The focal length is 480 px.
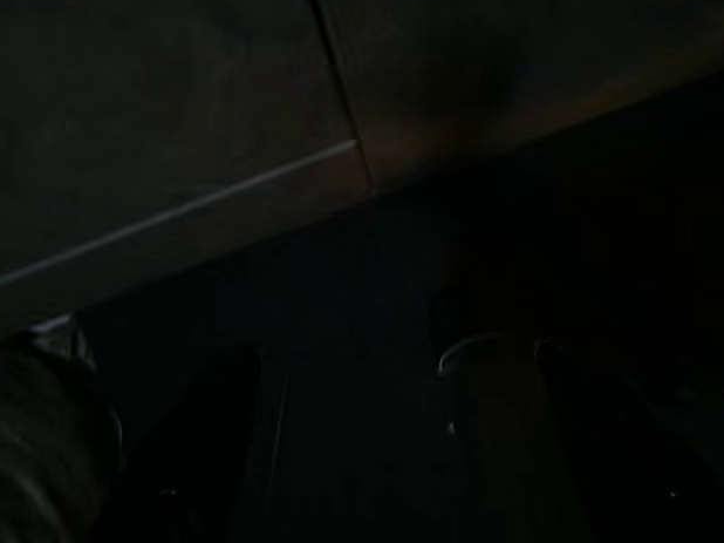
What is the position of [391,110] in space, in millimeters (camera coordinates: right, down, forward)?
(18, -95, 282)

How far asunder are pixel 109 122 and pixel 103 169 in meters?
0.047

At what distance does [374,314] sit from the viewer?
2.133ft

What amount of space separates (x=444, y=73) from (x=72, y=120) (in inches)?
6.91

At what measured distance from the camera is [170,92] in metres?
0.176

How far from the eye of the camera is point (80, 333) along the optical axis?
0.692m

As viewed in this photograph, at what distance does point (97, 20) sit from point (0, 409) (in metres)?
0.625

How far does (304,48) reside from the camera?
17.9 centimetres

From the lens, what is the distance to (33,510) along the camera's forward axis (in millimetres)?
553

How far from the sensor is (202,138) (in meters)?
0.227

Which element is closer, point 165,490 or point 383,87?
point 165,490

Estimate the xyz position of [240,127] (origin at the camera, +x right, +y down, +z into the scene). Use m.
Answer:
(-0.058, -0.069, 0.228)

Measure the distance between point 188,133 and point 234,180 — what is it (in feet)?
0.303

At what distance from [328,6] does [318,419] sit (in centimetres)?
58.0

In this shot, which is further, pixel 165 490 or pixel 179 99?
pixel 179 99

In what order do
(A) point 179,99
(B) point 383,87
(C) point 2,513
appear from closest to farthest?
(A) point 179,99 < (B) point 383,87 < (C) point 2,513

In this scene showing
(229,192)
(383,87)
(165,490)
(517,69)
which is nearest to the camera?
(165,490)

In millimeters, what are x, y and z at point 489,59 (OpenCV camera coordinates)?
(68, -114, 252)

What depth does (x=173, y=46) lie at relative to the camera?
150 millimetres

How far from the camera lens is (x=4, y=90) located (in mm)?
144

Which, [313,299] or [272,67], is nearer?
[272,67]

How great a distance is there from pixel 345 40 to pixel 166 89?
69mm

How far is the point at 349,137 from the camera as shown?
30.4 centimetres
